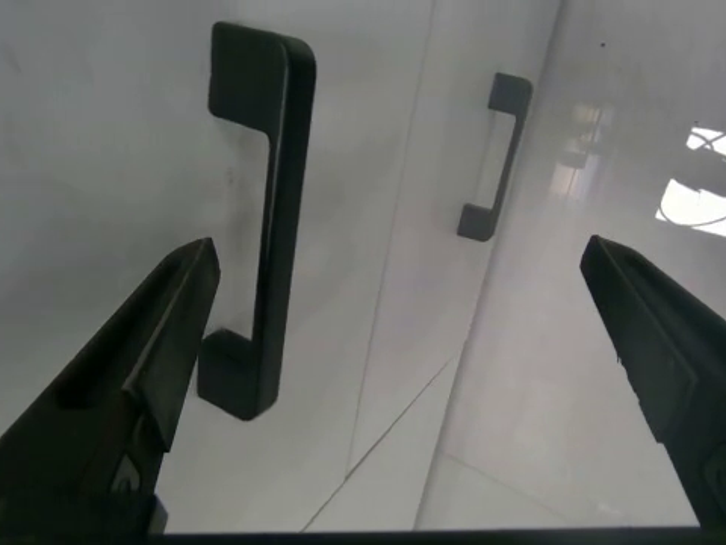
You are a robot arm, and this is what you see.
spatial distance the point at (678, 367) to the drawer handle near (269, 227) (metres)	0.090
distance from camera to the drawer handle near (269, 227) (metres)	0.117
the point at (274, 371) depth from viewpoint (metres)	0.142
